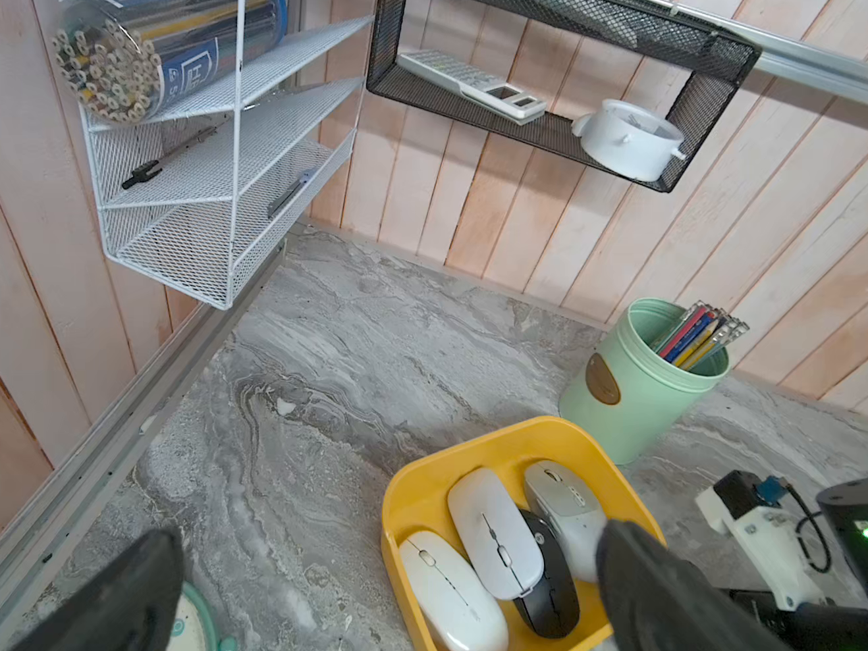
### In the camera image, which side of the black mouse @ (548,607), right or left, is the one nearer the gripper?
Left

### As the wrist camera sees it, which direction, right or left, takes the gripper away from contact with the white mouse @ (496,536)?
Left

